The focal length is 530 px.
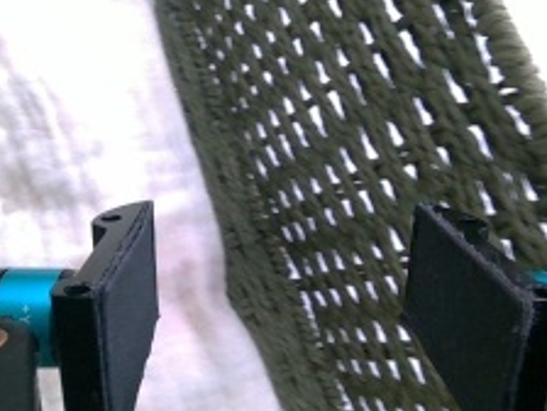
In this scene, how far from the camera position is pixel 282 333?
0.199 m

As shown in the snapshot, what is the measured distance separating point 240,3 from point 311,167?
0.064 meters

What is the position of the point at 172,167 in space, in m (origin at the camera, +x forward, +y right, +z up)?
(0.161, -0.031, 0.012)

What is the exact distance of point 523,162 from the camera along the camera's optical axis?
0.395 feet

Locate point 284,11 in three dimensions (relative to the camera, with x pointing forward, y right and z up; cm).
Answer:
(17.0, 0.3, 6.2)

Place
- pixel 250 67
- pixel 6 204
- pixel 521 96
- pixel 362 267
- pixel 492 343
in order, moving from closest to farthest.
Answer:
1. pixel 492 343
2. pixel 521 96
3. pixel 6 204
4. pixel 362 267
5. pixel 250 67

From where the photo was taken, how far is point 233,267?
19.7cm

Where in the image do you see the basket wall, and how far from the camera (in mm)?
(326, 170), 172 mm

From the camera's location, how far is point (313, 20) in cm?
16.0

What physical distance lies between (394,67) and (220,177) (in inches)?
3.45

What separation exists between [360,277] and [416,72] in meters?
0.068

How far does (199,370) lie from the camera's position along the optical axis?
0.493 feet

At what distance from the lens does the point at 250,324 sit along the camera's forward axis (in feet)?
0.637

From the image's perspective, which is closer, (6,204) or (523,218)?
(523,218)

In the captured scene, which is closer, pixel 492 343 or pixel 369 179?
pixel 492 343

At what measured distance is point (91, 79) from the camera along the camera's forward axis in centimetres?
15.7

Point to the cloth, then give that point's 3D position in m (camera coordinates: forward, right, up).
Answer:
[50, 118], at (0.150, -0.065, 0.025)

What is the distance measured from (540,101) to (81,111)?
0.118 meters

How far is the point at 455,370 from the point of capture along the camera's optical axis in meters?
0.087
